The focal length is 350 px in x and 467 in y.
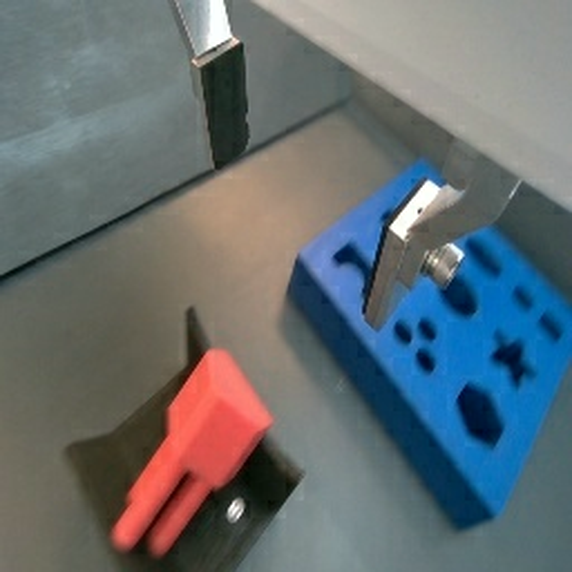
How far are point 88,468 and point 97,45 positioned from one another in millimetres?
302

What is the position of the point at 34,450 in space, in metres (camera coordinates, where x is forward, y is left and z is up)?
(0.261, 0.185, -0.093)

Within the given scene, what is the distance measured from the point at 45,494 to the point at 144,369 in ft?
0.311

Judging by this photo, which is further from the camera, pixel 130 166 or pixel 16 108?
pixel 130 166

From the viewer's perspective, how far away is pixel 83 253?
346 millimetres

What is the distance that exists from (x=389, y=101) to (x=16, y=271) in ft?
1.681

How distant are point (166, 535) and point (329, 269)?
21.2cm

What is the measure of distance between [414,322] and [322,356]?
90mm

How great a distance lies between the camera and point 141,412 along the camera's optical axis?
28.2cm

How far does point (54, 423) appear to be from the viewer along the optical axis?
0.891 feet

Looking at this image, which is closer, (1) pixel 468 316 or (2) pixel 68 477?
(2) pixel 68 477

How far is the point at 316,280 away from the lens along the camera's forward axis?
0.329 meters

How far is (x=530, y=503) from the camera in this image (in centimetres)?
32.3

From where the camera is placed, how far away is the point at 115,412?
285 mm

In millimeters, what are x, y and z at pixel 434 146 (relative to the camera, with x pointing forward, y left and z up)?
(513, -229, 155)

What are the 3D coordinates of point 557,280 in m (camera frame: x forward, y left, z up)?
(0.454, -0.366, 0.005)

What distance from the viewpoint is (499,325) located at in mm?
348

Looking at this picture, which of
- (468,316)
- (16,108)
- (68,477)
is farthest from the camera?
(468,316)

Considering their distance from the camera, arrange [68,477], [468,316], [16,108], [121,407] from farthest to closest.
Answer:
1. [468,316]
2. [16,108]
3. [121,407]
4. [68,477]

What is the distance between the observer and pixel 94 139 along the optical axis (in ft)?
1.146

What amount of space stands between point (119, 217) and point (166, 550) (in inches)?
9.96

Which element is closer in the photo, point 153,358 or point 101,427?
point 101,427

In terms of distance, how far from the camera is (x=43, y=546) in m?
0.237
